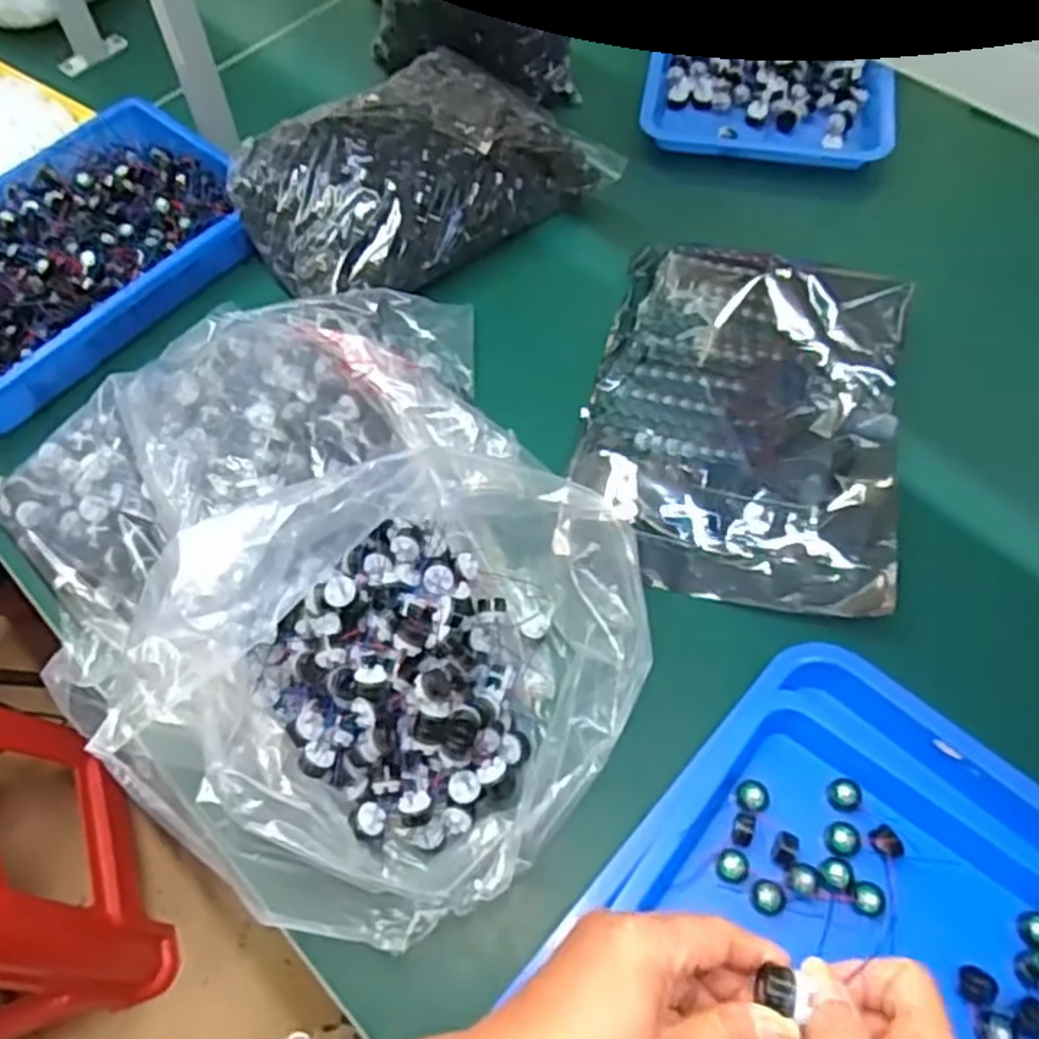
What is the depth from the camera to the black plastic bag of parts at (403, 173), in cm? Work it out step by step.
Edges: (259, 258), (549, 111)
Real size across the line of sight: about 32.6 cm
Size in pixels = sqrt((549 - 259)^2 + (258 - 111)^2) = 325 px
Focal length: about 840 px
Depth = focal length * real size / size in pixels = 840 * 32.6 / 325 = 84.3 cm
